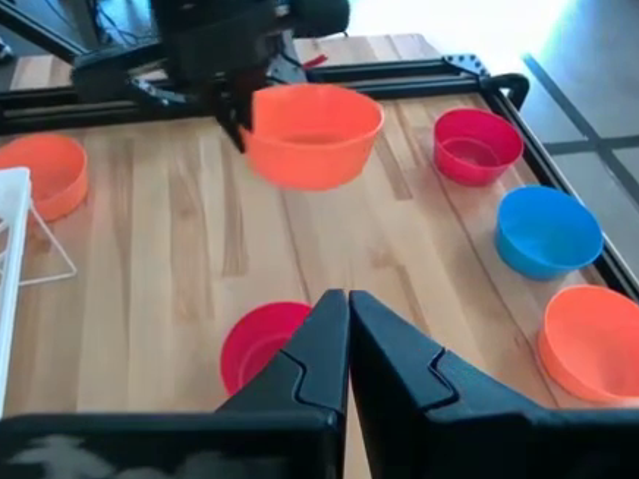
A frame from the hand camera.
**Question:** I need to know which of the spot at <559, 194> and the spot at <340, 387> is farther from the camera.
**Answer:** the spot at <559, 194>

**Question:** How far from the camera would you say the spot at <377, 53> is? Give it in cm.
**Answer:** 80.4 cm

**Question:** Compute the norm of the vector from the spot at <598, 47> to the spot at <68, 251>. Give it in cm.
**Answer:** 296.4 cm

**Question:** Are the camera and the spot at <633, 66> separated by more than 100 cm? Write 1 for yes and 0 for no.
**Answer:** 1

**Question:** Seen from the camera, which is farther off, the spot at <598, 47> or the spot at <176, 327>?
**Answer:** the spot at <598, 47>

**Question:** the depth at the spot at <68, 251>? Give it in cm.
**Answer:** 54.1 cm

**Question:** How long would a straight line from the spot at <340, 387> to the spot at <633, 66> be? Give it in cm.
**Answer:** 310.7 cm

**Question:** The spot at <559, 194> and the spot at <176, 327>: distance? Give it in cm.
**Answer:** 47.0 cm

